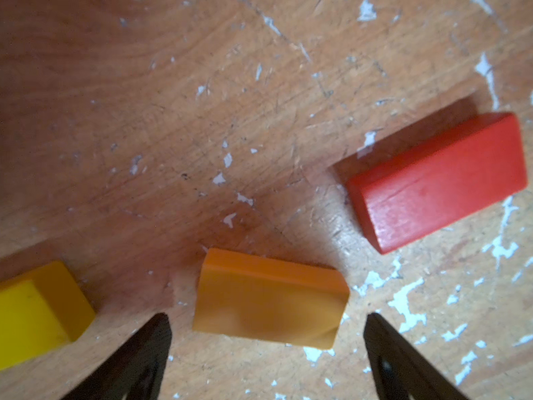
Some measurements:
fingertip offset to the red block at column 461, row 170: 7.2 cm to the right, then 5.8 cm up, then 1.6 cm forward
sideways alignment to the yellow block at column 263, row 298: 0.1 cm to the left
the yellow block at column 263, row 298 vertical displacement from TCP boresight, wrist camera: 1.4 cm up
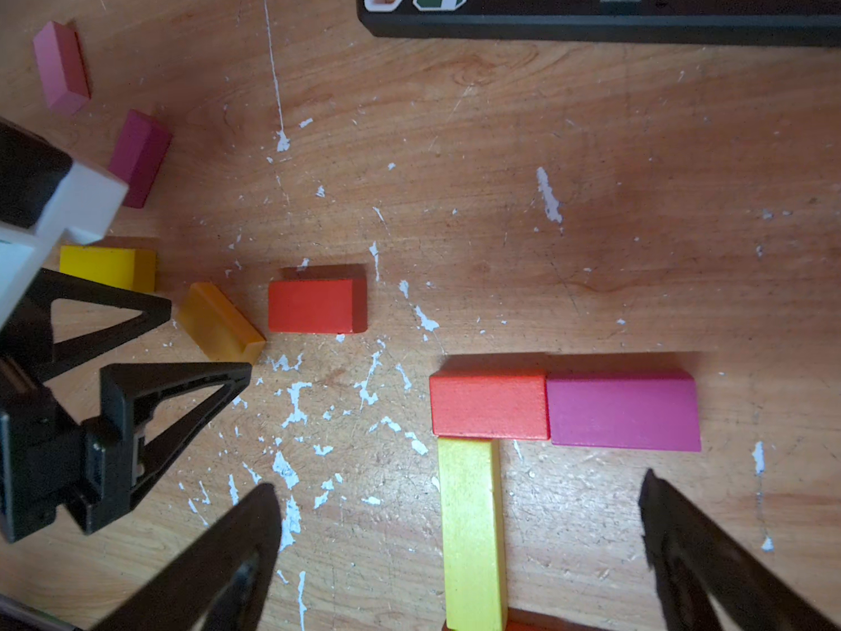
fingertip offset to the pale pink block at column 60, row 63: 32.5 cm to the left, then 10.4 cm up, then 27.8 cm forward
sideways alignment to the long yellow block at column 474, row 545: 0.5 cm to the right
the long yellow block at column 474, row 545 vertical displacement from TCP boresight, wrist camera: 10.1 cm down
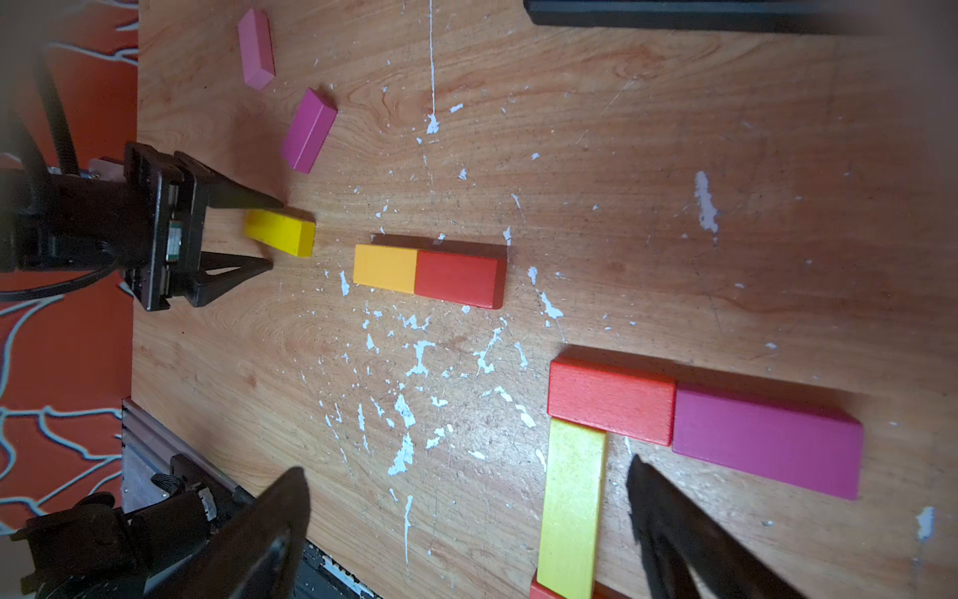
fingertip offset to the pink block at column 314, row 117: 13.3 cm to the left, then 8.5 cm up, then 25.1 cm forward
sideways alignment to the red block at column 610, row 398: 7.0 cm to the right
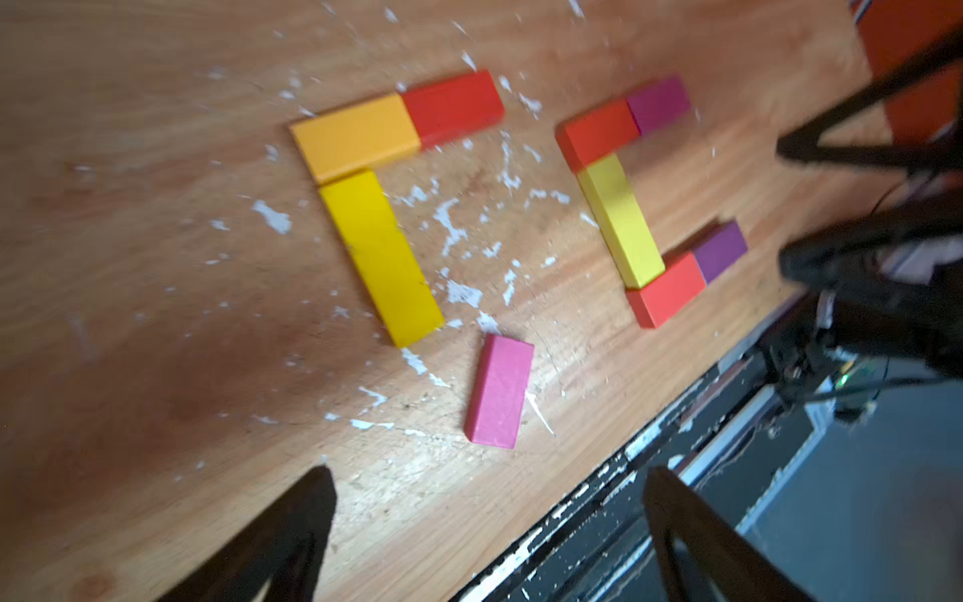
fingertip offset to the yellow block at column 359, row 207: 6.9 cm to the left, then 4.3 cm up, then 12.0 cm forward
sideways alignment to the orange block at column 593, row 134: 7.5 cm to the right
